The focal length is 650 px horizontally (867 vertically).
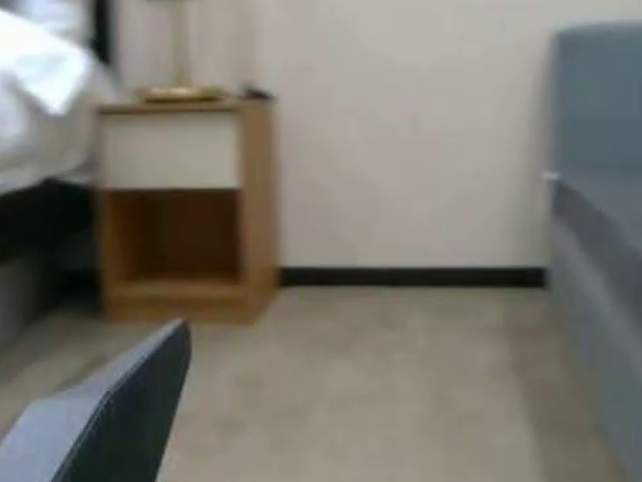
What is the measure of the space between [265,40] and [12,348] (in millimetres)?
923

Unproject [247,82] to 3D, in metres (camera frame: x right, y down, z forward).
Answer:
(-0.215, -0.360, 2.005)

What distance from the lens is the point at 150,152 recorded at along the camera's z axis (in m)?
1.719

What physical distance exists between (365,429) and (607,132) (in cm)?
94.5

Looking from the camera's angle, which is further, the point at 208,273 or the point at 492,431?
the point at 208,273

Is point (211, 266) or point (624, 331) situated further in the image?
point (211, 266)

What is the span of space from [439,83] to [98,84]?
3.196 feet

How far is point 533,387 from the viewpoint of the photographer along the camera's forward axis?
1298 millimetres

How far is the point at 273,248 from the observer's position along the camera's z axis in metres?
1.964

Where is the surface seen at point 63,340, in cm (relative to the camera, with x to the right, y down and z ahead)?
(-63.3, 18.7, 170.5)

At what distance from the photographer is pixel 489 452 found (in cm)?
108.8

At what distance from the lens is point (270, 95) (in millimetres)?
1987

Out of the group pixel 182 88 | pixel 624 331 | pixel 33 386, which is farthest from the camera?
pixel 182 88

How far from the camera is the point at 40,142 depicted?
152.5 cm

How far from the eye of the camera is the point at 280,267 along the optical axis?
80.49 inches

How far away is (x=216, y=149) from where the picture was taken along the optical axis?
1.691 metres

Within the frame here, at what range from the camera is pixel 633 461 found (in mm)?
792

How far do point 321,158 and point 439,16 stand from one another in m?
0.474

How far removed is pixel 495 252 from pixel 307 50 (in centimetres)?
72.3

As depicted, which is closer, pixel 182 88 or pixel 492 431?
pixel 492 431

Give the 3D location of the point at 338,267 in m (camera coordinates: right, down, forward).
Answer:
(0.060, 0.064, 2.027)

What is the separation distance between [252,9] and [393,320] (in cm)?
82.3

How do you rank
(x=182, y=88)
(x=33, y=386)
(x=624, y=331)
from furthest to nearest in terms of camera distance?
(x=182, y=88) > (x=33, y=386) > (x=624, y=331)
